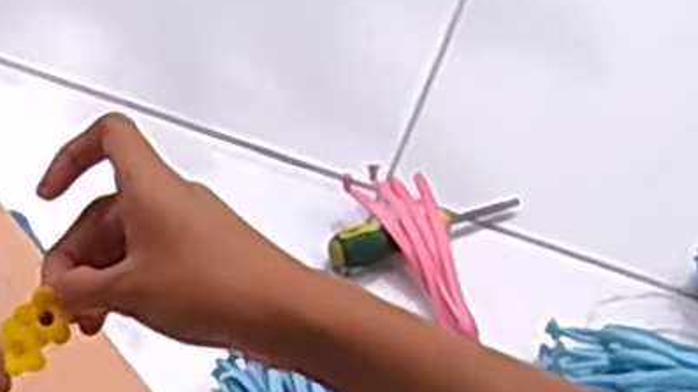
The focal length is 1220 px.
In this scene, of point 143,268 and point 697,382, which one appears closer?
point 143,268

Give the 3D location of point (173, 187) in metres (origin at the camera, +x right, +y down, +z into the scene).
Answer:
(-0.064, -0.003, 0.436)

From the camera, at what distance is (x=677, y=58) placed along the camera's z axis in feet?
3.744

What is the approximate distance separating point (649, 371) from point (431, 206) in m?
0.189

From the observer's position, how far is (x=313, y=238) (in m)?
0.946

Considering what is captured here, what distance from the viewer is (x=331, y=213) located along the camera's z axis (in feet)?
3.058

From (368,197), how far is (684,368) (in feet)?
0.812

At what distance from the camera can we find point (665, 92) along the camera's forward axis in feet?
3.807

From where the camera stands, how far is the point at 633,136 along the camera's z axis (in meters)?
1.196

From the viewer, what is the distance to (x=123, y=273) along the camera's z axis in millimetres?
426

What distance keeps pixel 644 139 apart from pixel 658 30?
11.0 centimetres

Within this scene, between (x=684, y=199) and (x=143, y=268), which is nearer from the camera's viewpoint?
(x=143, y=268)

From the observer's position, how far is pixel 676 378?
801 millimetres

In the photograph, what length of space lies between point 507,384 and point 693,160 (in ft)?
2.823

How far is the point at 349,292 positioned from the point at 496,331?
0.458 m

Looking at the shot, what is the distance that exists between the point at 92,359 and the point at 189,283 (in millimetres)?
145

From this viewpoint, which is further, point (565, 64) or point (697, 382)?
point (565, 64)

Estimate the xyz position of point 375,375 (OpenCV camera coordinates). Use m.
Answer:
(0.008, 0.056, 0.382)

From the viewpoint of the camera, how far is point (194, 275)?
16.44 inches

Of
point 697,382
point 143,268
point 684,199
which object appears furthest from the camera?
point 684,199

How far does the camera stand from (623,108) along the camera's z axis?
119.0cm

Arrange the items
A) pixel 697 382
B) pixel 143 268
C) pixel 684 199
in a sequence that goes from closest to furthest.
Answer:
pixel 143 268 → pixel 697 382 → pixel 684 199

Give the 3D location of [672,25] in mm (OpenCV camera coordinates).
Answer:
(292, -155, 1133)
